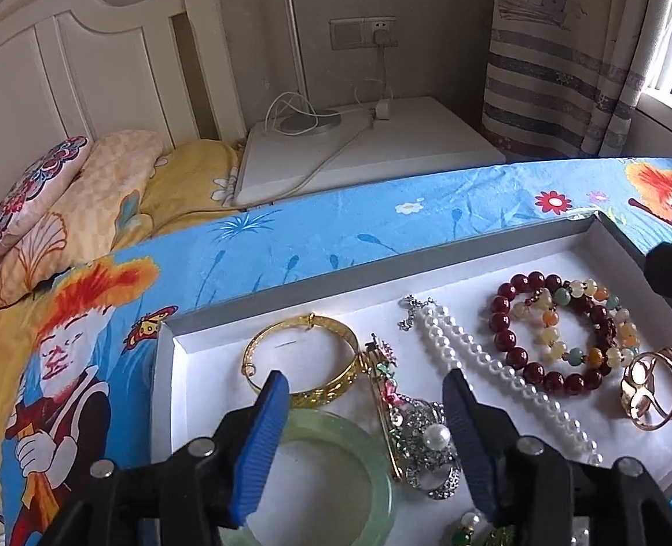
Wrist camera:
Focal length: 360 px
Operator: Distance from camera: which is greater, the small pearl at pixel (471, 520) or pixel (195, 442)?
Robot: the small pearl at pixel (471, 520)
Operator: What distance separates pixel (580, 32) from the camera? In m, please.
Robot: Looks like 0.467 m.
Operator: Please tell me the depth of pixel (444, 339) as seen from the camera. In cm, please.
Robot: It's roughly 17.6 cm from the lens.
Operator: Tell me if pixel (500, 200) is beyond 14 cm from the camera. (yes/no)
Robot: Yes.
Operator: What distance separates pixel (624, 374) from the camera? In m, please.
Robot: I'd estimate 0.131 m.
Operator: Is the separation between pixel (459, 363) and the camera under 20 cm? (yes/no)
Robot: Yes.
